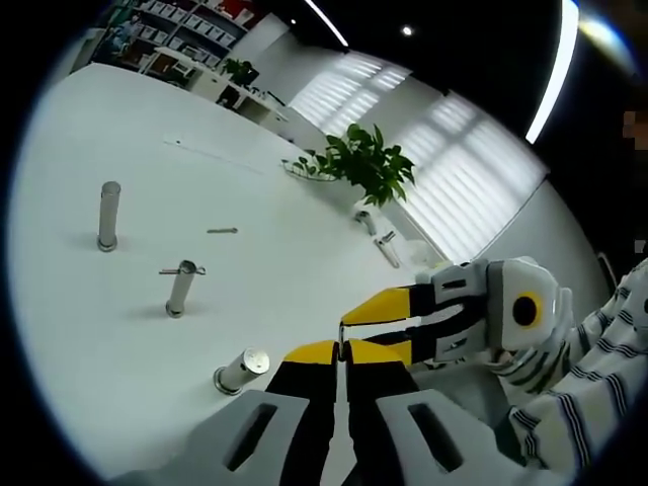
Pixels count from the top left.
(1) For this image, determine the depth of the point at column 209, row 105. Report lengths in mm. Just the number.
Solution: 615
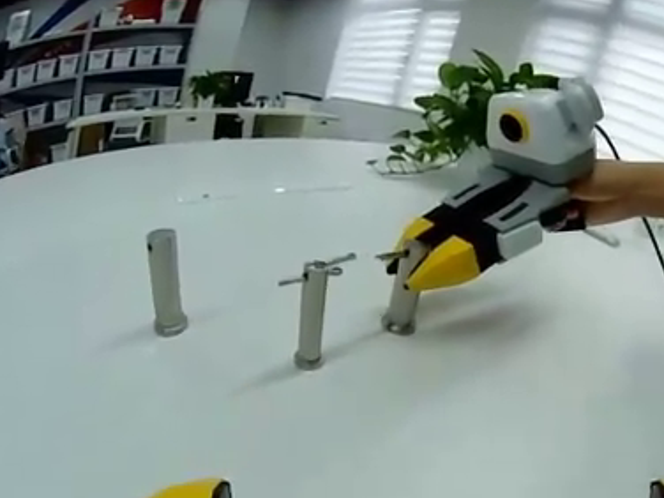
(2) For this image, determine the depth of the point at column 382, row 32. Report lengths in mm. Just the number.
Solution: 3528
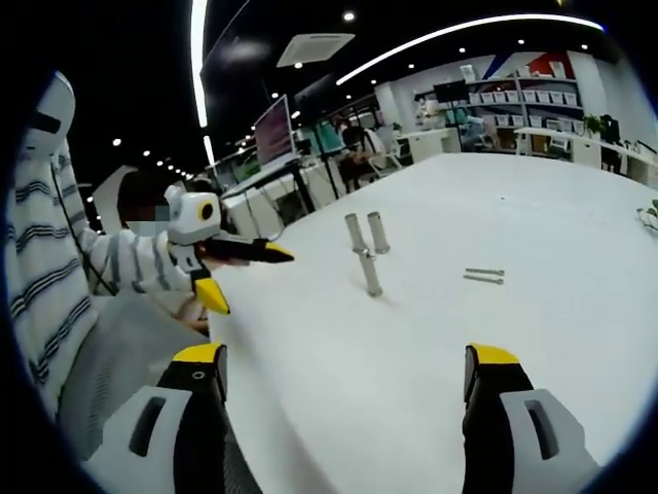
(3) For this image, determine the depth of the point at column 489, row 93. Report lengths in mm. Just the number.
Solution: 2914
